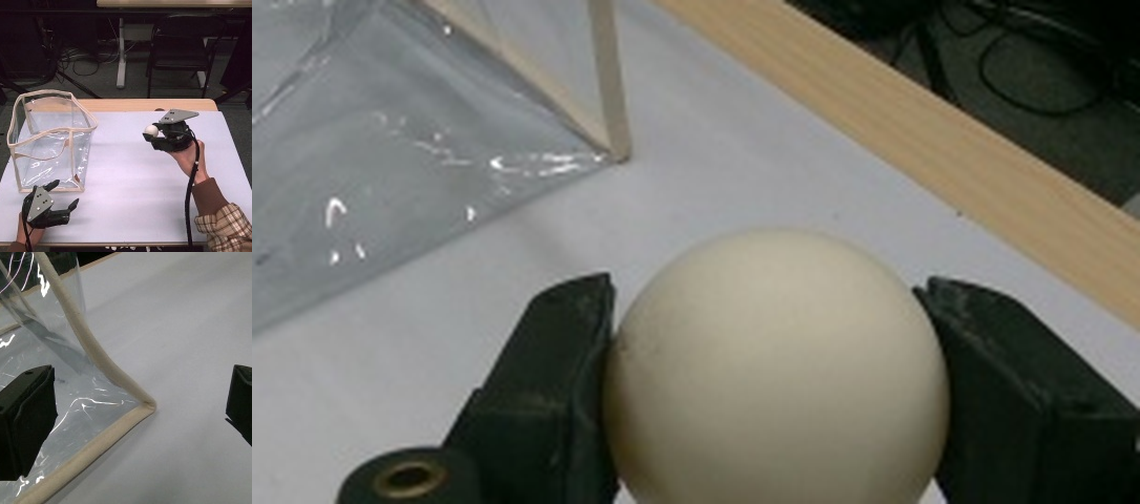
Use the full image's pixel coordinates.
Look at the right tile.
<question>the camera and the surface at <272, 203> more than 20 cm apart? Answer yes or no.</question>
<answer>Yes</answer>
<question>Find the distance between the surface at <832, 353> and the camera. In centimeters, please. No need to be exact. Reply in plain English.</question>
<answer>8 cm from the camera.</answer>
<question>What's the camera depth reading for the cream-white ball at <772, 397> (centimeters)? No need to be exact. Reply in plain English.</question>
<answer>About 8 cm from the camera.</answer>
<question>At what distance from the camera does the surface at <723, 226> appear (centimeters)? No need to be exact. Reply in plain English.</question>
<answer>About 36 cm.</answer>
<question>Tell me how far into the scene the surface at <474, 207> sits, measured from the camera. In centimeters, please. No need to be exact. Reply in plain English.</question>
<answer>It's 36 cm away.</answer>
<question>Determine whether the surface at <351, 446> or the surface at <1015, 446> is closer to the camera. Reply in plain English.</question>
<answer>The surface at <1015, 446> is nearer.</answer>
